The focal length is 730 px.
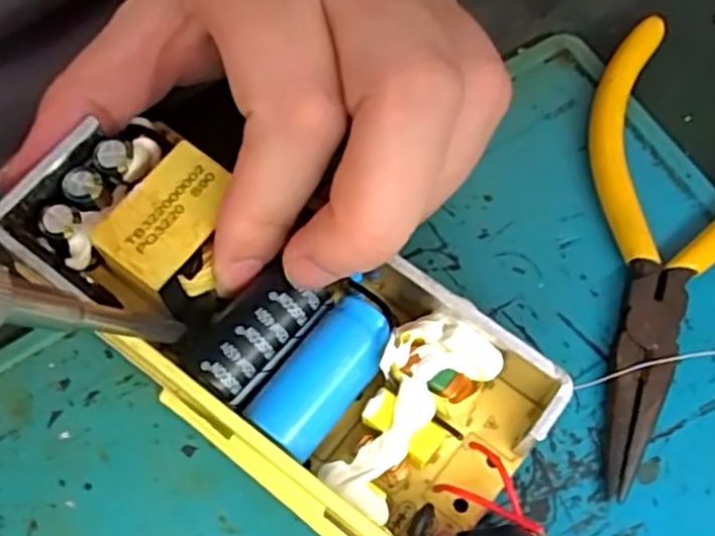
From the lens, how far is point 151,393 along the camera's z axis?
0.180 m

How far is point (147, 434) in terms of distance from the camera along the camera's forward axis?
0.175 meters

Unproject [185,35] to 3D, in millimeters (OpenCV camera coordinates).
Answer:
(-43, -55, 193)

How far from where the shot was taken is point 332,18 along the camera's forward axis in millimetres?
162

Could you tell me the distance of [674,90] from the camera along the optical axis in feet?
0.729

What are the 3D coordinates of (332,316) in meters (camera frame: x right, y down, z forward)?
(-0.006, 0.012, 0.167)

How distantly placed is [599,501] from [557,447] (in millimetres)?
16

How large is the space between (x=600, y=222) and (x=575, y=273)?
16mm

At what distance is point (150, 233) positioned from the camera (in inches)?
6.74

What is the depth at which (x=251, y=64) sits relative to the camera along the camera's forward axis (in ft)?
0.506

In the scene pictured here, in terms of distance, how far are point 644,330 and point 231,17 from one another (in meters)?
0.118

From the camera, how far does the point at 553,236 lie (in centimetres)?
19.9

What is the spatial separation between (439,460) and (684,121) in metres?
0.121

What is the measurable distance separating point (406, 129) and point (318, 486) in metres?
0.073

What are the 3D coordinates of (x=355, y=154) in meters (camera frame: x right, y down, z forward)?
(0.000, -0.021, 0.148)

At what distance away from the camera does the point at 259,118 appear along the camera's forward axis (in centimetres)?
15.4

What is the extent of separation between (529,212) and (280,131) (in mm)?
81

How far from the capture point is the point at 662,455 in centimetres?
17.2
